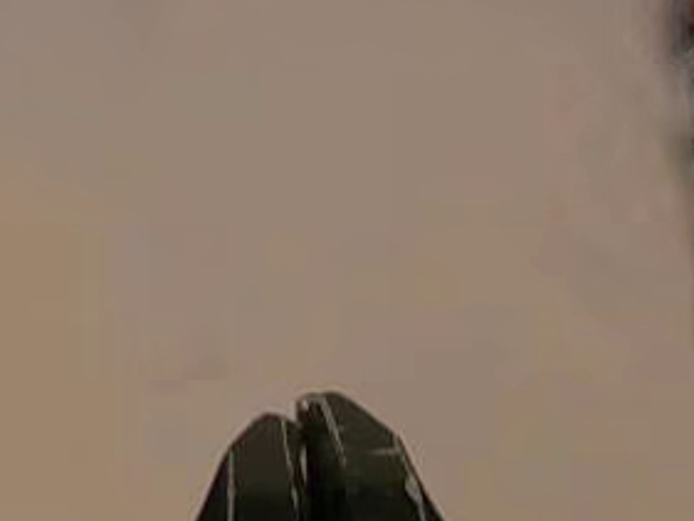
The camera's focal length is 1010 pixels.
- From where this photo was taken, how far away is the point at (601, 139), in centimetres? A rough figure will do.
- 54 cm
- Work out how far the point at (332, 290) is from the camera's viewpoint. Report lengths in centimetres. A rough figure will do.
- 48 cm
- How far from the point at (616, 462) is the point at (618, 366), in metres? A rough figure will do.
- 0.05 m
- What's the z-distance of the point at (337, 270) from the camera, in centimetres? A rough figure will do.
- 49 cm
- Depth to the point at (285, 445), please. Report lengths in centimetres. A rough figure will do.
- 9 cm
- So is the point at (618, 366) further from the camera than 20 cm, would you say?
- yes
